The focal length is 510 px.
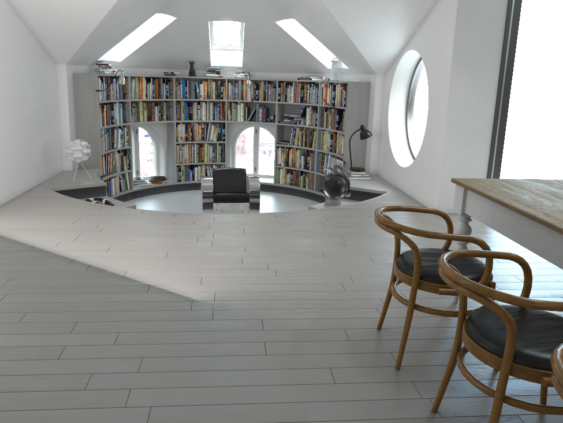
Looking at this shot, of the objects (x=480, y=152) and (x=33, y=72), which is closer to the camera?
(x=480, y=152)

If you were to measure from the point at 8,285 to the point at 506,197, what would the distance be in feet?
10.1

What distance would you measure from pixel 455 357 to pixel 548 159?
773 cm

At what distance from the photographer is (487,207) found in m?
2.84

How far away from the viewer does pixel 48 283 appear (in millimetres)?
3402

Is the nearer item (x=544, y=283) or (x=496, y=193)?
(x=496, y=193)

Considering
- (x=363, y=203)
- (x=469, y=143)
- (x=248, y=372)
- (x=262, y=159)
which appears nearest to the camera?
(x=248, y=372)

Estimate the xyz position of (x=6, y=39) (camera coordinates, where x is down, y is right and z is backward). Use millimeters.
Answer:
(-1817, -2908, -5328)

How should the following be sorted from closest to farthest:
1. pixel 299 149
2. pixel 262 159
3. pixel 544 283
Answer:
pixel 544 283
pixel 299 149
pixel 262 159

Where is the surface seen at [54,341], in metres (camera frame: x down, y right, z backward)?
(0.68, -1.18, -2.69)

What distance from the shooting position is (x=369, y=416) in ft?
7.15

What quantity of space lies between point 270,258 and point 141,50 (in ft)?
18.1

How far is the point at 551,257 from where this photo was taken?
229 cm

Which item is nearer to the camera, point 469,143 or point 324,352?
point 324,352

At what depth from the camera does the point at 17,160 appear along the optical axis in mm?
5670

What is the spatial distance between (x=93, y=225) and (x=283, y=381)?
9.70 feet

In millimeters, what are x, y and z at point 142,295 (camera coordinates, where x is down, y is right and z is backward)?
(533, -881, -3268)

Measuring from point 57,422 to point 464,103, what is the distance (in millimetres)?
4685

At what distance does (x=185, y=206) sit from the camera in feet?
27.3

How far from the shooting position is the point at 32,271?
359 cm

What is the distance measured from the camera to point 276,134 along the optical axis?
9.20 metres

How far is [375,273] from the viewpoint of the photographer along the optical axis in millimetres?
3782

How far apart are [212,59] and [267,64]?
101 centimetres
